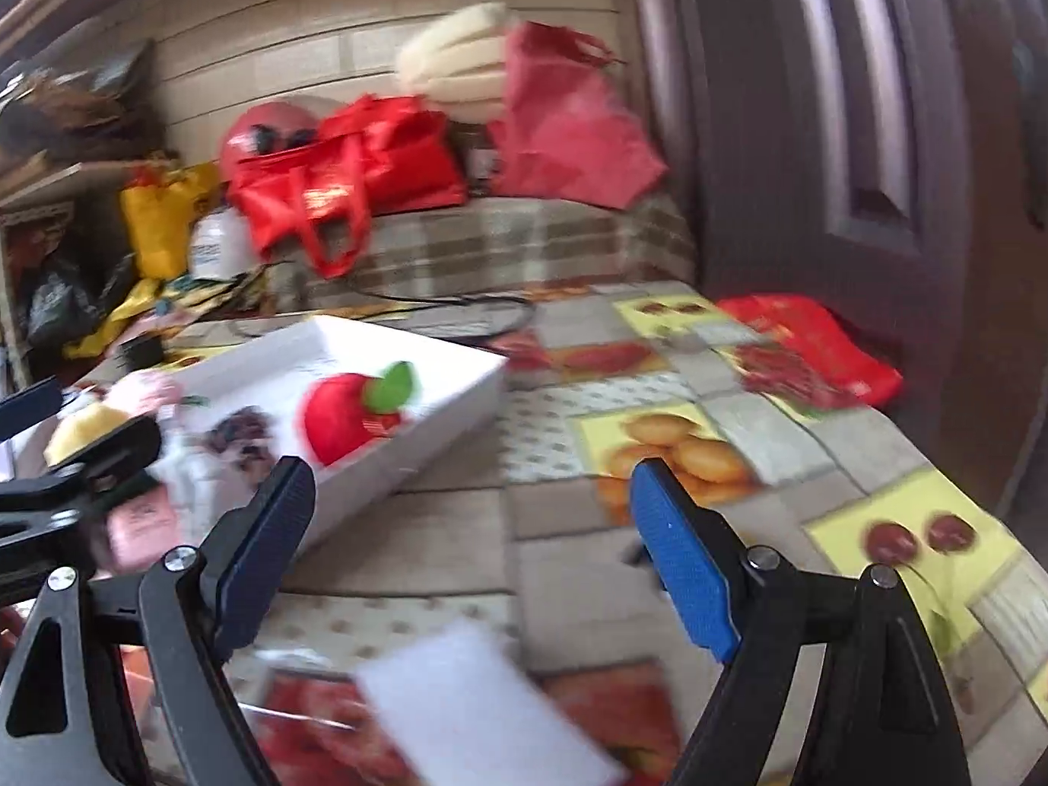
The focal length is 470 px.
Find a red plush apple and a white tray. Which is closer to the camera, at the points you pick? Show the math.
Red plush apple: at (347, 408), depth ≈ 26.3 cm
White tray: at (271, 370), depth ≈ 45.5 cm
Depths: 26.3 < 45.5
Closer: red plush apple
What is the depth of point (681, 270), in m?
0.729
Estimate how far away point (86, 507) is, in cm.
9.7
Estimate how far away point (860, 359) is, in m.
0.494
